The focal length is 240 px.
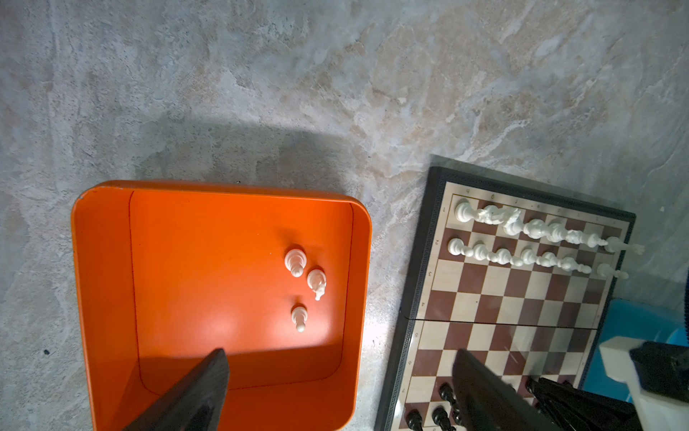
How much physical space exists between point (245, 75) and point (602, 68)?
0.380 metres

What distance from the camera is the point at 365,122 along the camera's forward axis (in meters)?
0.224

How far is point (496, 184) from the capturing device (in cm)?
24.8

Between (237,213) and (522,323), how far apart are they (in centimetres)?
33.6

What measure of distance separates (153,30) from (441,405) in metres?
0.430

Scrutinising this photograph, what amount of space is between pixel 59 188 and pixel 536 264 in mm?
451

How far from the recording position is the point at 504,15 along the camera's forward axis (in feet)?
0.771

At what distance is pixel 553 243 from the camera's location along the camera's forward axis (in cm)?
27.8

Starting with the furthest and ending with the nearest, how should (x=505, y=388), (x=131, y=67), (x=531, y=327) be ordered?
(x=531, y=327) → (x=131, y=67) → (x=505, y=388)

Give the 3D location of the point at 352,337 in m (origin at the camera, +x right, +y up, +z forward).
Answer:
(0.012, -0.097, 0.217)

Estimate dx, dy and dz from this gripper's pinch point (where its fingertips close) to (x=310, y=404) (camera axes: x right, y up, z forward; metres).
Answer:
(-0.026, -0.108, 0.131)

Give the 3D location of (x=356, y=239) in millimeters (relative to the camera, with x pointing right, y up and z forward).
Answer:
(15, -15, 217)

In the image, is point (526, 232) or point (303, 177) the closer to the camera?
point (303, 177)

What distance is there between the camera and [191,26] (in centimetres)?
18.3

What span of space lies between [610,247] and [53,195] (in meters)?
0.558

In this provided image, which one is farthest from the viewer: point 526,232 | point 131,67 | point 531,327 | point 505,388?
point 531,327

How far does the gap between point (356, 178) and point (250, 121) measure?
0.103 meters

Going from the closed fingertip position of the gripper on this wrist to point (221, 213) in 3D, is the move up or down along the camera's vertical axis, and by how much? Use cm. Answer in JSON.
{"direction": "up", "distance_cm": 5.7}

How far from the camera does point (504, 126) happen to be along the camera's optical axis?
0.256 m

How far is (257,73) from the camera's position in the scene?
0.650 feet

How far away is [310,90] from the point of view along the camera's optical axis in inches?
8.23

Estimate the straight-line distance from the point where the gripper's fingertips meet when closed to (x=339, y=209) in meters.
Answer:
0.148

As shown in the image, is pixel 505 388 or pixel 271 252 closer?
pixel 505 388

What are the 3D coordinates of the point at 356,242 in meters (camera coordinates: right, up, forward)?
(0.015, -0.018, 0.216)

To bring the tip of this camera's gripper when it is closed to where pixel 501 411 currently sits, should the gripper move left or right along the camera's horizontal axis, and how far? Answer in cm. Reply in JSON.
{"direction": "right", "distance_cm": 4.6}

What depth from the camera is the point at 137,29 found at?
17.6 cm

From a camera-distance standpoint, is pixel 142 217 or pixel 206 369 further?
pixel 142 217
